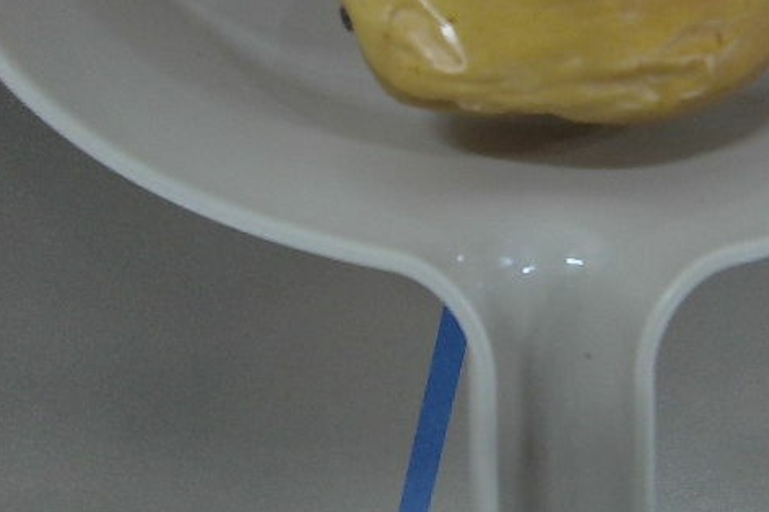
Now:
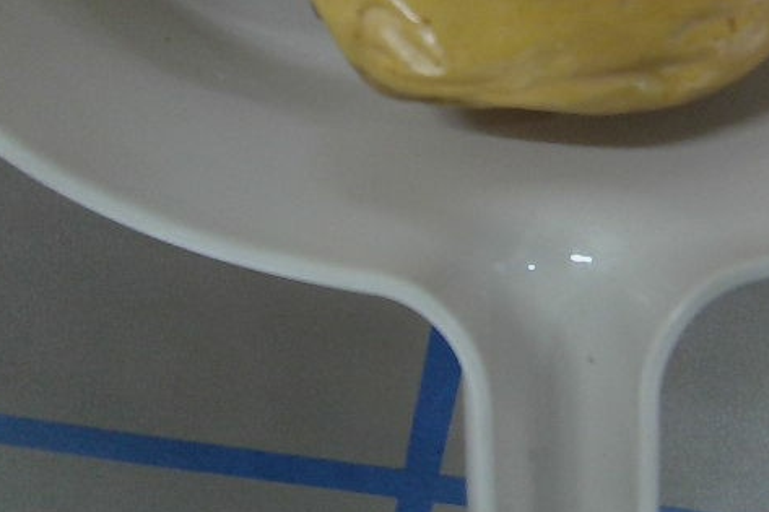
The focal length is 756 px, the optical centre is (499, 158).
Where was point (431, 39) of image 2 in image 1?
moved
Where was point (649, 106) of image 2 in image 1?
moved
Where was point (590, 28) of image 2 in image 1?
moved
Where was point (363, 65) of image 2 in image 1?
moved
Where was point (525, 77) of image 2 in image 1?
moved
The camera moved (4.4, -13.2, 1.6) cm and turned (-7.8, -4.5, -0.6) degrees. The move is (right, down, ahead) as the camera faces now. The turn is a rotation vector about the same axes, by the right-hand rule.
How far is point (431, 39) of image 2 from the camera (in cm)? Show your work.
In image 1: it moved, so can't triangulate
Depth by eye ≈ 12.1 cm
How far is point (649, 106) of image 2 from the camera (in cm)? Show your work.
In image 1: it moved, so can't triangulate
Depth by eye ≈ 13.0 cm
